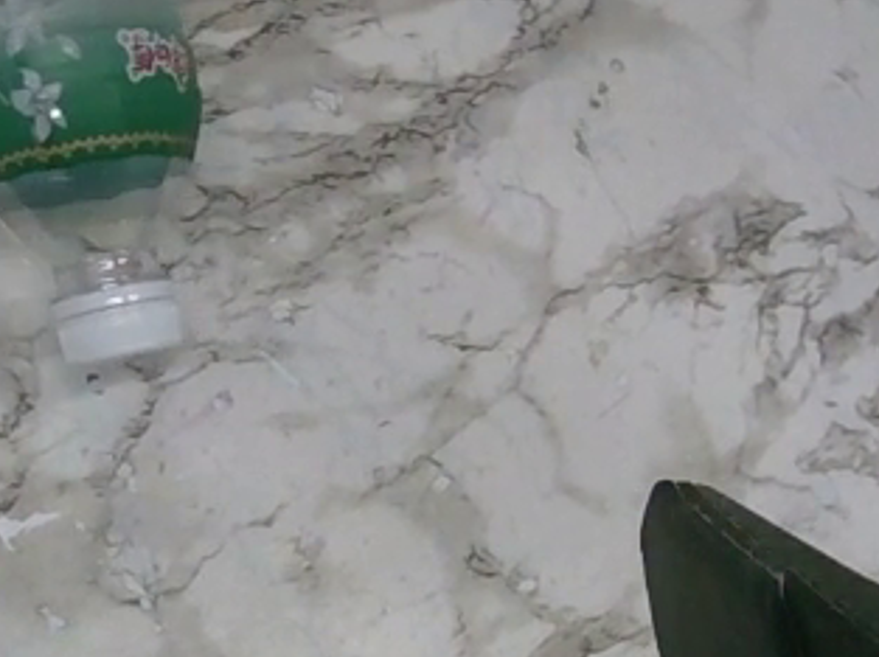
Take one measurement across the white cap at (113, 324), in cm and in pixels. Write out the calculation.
True size ≈ 3.0 cm
Edge pixels: (60, 335), (179, 311)
Size in the image = sqrt((179 - 60)^2 + (335 - 311)^2) = 121 px
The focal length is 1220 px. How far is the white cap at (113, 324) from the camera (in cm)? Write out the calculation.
Depth = focal length * true size / size in the image = 1220 * 3.0 / 121 = 30.2 cm
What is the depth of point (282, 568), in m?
0.352
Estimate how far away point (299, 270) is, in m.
0.366
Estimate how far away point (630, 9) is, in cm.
44.3
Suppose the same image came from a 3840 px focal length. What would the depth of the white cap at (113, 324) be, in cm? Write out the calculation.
Depth = focal length * true size / size in the image = 3840 * 3.0 / 121 = 95.2 cm
